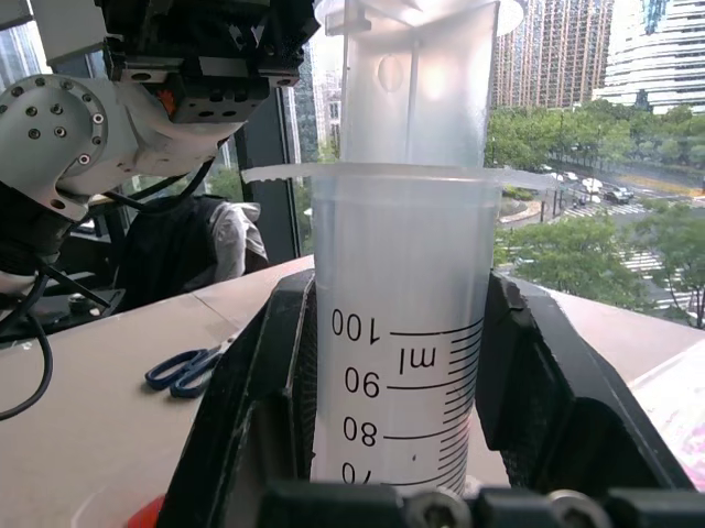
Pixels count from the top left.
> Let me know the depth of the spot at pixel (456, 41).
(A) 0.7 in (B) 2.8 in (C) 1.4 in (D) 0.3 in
(B) 2.8 in
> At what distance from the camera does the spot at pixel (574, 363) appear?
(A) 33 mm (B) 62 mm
(B) 62 mm
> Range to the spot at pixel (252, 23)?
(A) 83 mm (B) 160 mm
(B) 160 mm
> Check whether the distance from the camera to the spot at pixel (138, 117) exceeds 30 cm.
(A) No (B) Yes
(A) No
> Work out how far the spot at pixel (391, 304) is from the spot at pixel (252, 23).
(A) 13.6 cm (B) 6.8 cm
(A) 13.6 cm
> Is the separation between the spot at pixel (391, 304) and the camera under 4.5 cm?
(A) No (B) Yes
(A) No
